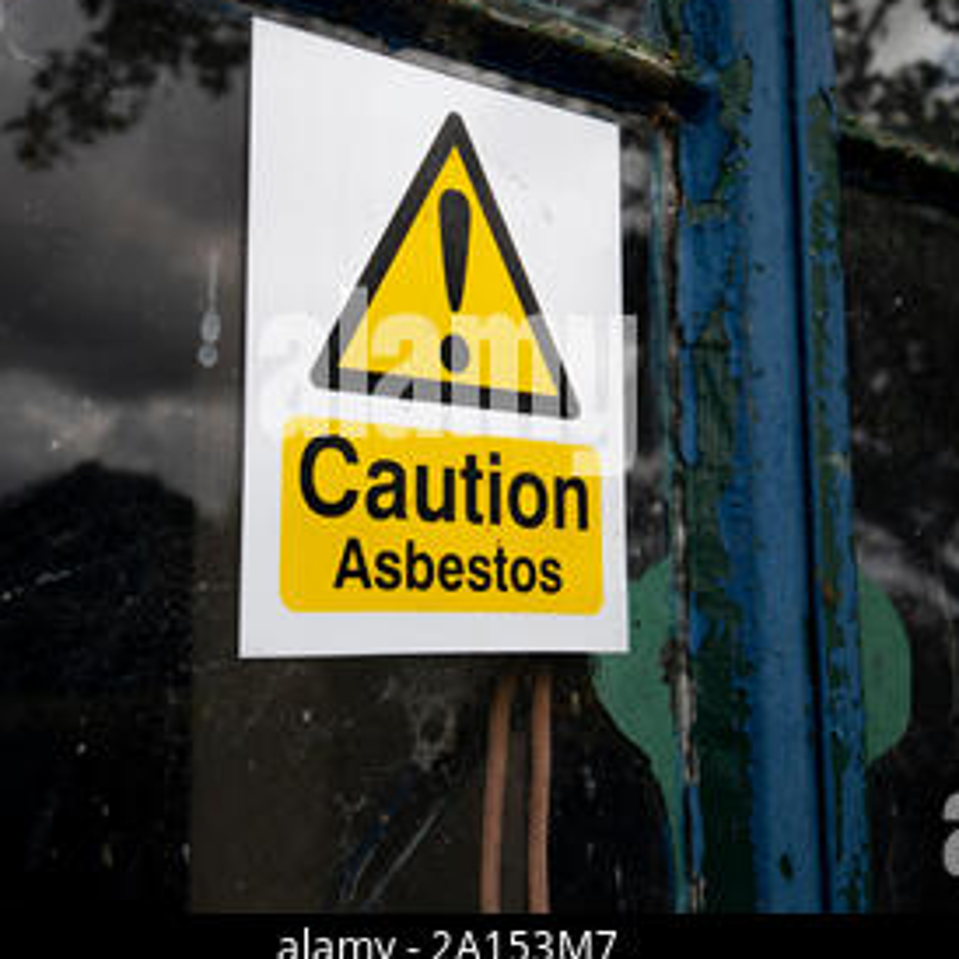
Depth-wise, the point at (946, 358) exceeds the caution asbestos sign near (425, 365) by 6.4 inches.
The direct distance between the point at (747, 243) and the caution asbestos sign near (425, 365) works out to 5.4 inches.
The point at (344, 425) sits 18.4 inches from the camera.
